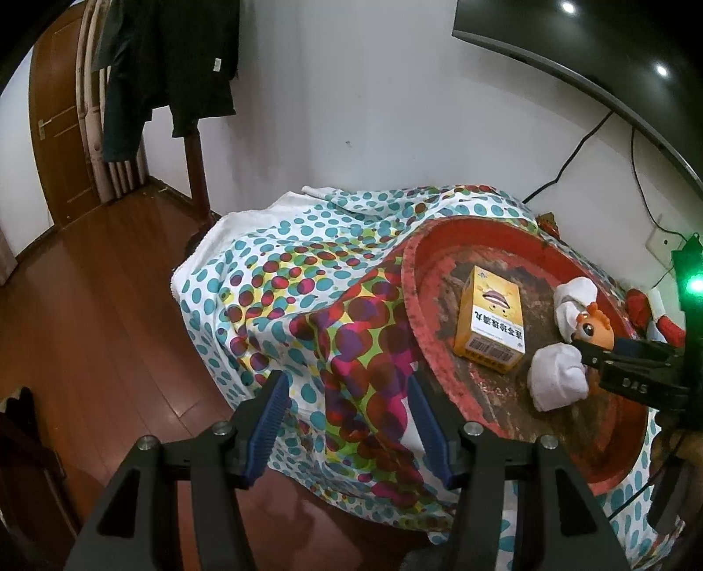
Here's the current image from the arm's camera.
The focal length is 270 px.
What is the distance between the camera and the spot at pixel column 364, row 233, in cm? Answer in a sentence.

Along the camera's viewing axis, the spot at pixel column 364, row 233 is 47.8 centimeters out.

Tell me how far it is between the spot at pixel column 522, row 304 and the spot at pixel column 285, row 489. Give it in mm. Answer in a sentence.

From the spot at pixel column 522, row 304 to the spot at pixel column 285, row 489 it is 684 millimeters.

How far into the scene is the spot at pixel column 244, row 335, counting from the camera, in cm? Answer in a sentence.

The spot at pixel column 244, row 335 sits 32.7 centimeters from the camera.

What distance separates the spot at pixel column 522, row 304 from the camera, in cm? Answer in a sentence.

The spot at pixel column 522, row 304 appears at a camera distance of 25.0 centimeters.

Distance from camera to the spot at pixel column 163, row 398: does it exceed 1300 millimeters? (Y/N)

N

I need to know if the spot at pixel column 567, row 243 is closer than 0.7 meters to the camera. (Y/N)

Y

